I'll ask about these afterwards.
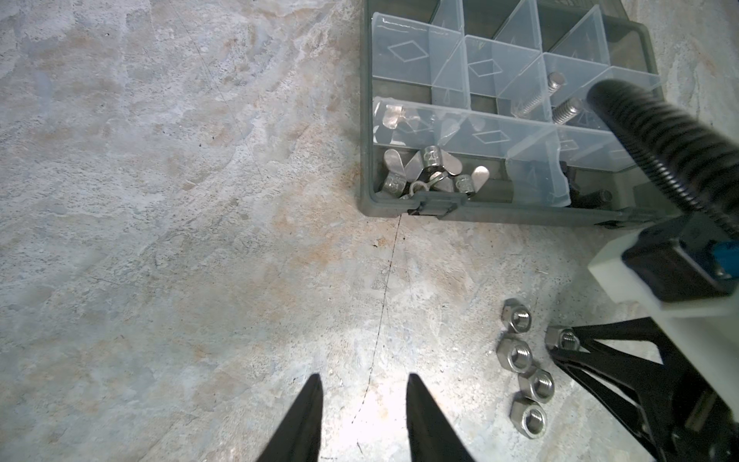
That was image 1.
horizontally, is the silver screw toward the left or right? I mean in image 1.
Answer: right
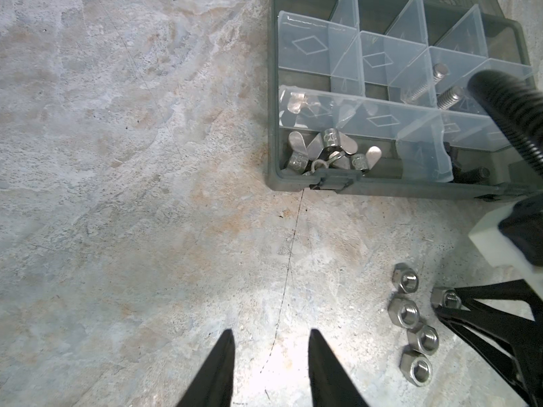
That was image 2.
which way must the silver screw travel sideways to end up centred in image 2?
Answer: left
